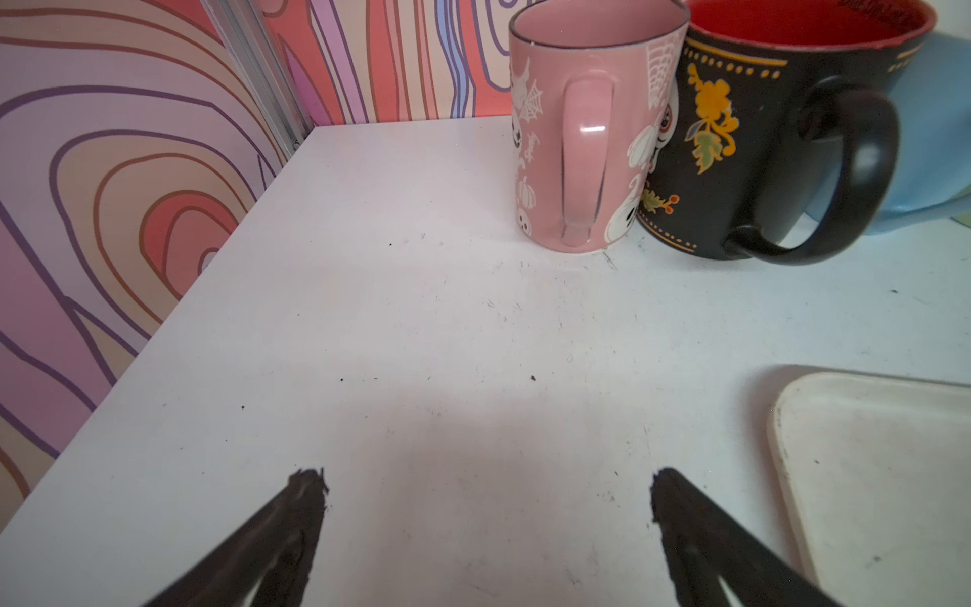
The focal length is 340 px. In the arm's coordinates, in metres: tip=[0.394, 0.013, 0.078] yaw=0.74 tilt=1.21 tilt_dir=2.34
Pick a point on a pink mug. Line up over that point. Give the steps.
Pink mug: at (591, 51)
Going straight down, the gripper lands at: (497, 540)
Error right in the image ≈ 0.049 m
Error up in the image ≈ 0.142 m
Image right, in the arm's axes = (cos(yaw), sin(yaw)) = (cos(0.74), sin(0.74)) = (0.738, 0.674)
Image up, in the arm's axes = (-sin(yaw), cos(yaw)) = (-0.674, 0.738)
Move = error right × image right + error up × image up = 0.049 × (0.738, 0.674) + 0.142 × (-0.674, 0.738) = (-0.060, 0.138) m
Goal = tip + move = (0.394, 0.013) + (-0.060, 0.138) = (0.334, 0.151) m
Length of the move = √((-0.060)² + 0.138²) = 0.150 m
Lined up before the move (within 0.02 m)? 0.150 ≥ 0.02, so no
